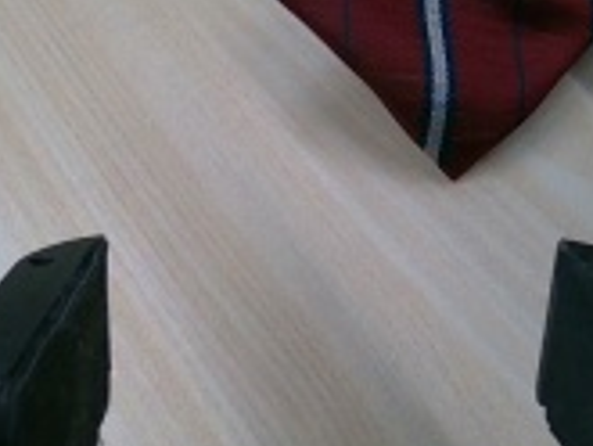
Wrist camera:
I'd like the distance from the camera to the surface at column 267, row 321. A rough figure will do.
It's about 17 cm away.

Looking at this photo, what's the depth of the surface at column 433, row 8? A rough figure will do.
17 cm from the camera.

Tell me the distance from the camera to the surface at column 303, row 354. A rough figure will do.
Around 17 cm.

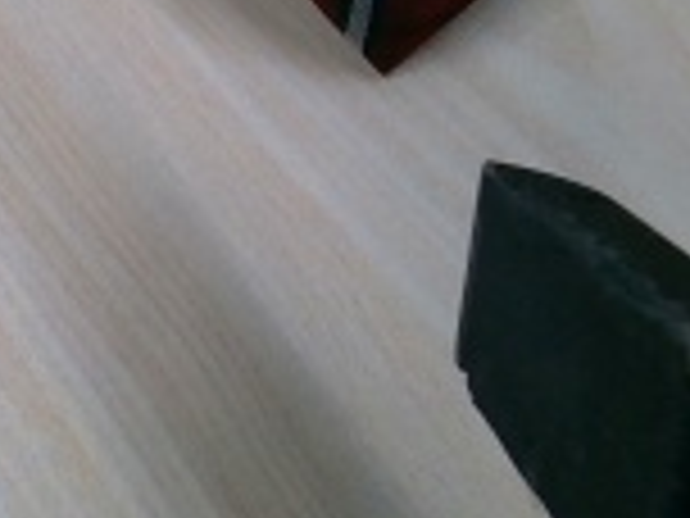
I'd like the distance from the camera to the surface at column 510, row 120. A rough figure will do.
It's about 17 cm away.

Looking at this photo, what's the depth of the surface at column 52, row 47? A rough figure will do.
17 cm from the camera.

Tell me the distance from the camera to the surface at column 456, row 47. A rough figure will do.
Around 17 cm.

